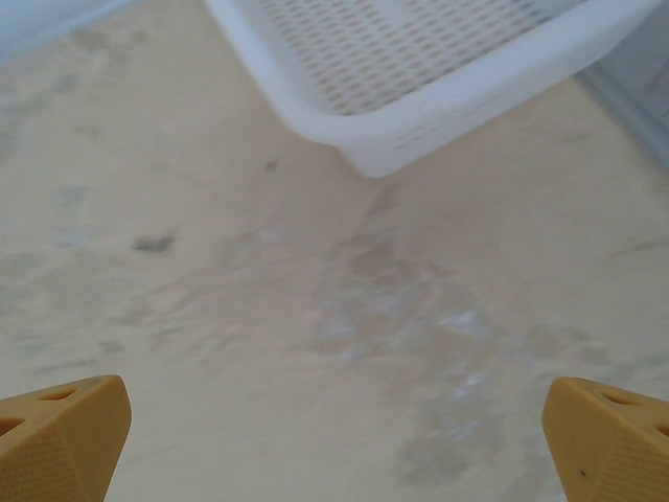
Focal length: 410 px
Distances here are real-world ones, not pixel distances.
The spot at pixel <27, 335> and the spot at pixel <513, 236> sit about 32.9 cm from each other.
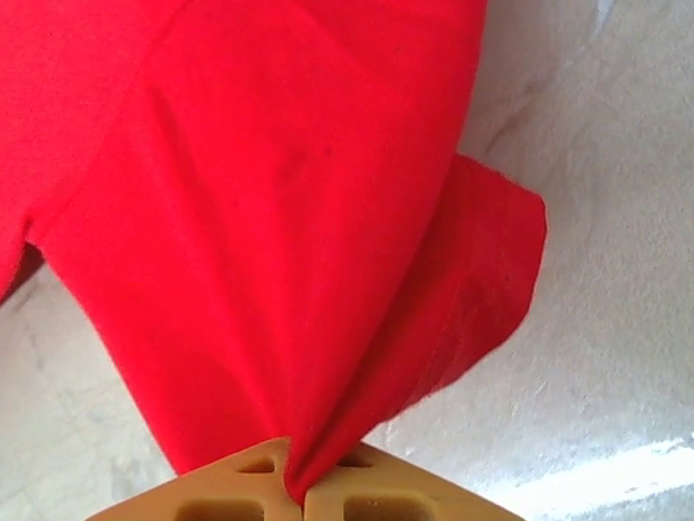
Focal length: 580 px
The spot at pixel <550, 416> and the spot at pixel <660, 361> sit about 3.1 cm from each other.
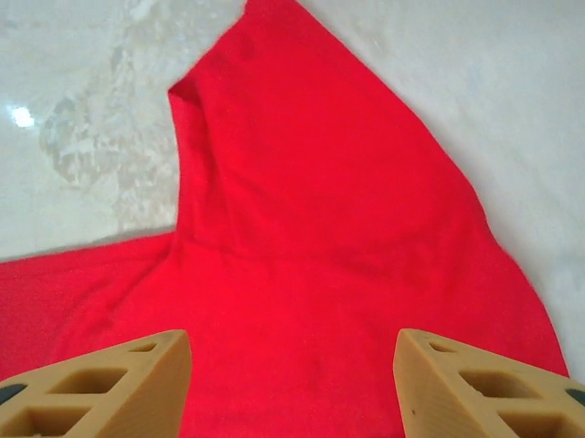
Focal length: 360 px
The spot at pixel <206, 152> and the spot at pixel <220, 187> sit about 2.9 cm from each other.
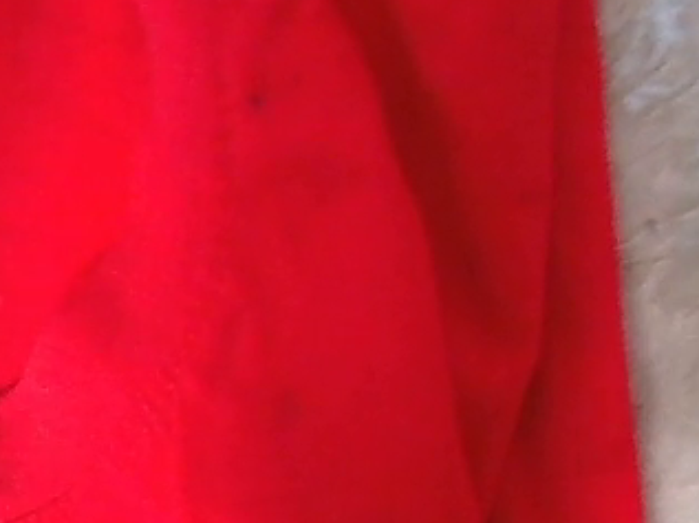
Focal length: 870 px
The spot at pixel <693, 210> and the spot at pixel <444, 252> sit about 3.3 cm from each other.
